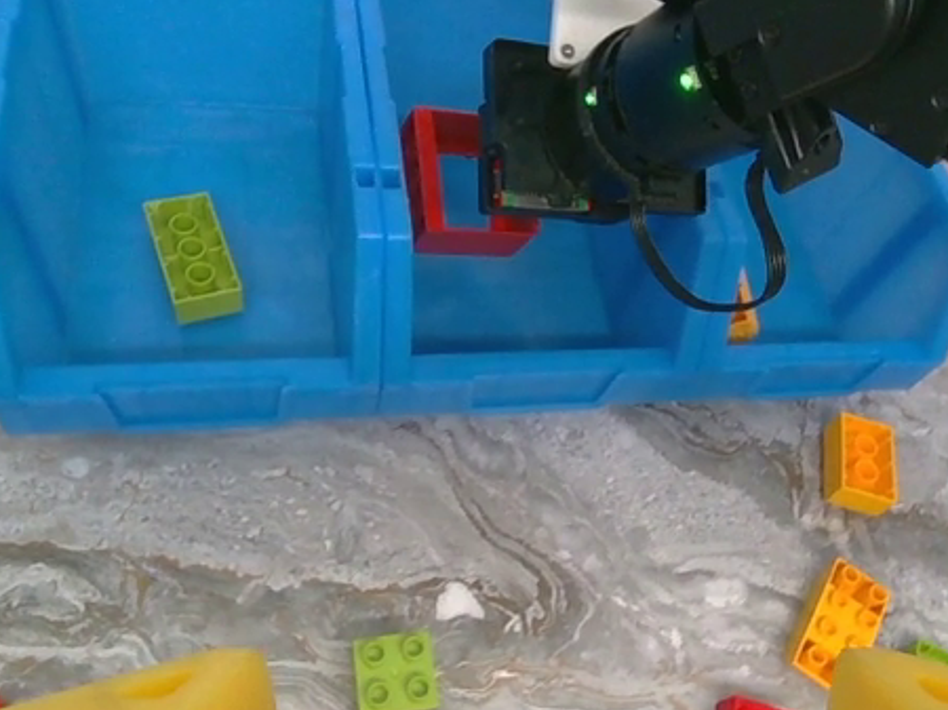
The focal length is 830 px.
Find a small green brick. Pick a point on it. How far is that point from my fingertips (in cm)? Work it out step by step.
Where the fingertips would meet: pixel (550, 695), depth ≈ 9.3 cm
Small green brick: pixel (395, 666), depth ≈ 33.5 cm
Ahead = object depth - fingertip depth = 33.5 - 9.3 = 24.2 cm
Right of the fingertips ≈ -6.0 cm
Down from the fingertips ≈ 8.0 cm
Distance = sqrt(ahead^2 + right^2 + down^2) = sqrt(24.2^2 + (-6.0)^2 + 8.0^2) = 26.2 cm
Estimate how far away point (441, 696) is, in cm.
35.2
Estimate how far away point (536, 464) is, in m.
0.419
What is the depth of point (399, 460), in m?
0.402
